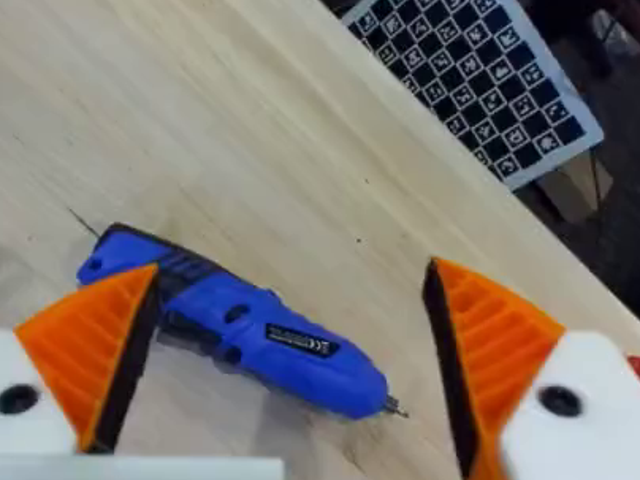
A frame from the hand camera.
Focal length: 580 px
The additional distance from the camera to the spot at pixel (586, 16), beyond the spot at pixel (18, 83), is 94.1 cm.
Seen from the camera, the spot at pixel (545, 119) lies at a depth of 139.6 cm.
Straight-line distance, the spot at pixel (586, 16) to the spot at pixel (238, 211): 118.5 cm.
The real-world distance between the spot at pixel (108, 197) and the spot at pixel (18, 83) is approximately 9.5 cm.
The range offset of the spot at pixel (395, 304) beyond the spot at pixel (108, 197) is 8.8 cm.
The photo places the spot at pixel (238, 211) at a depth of 41.2 cm.
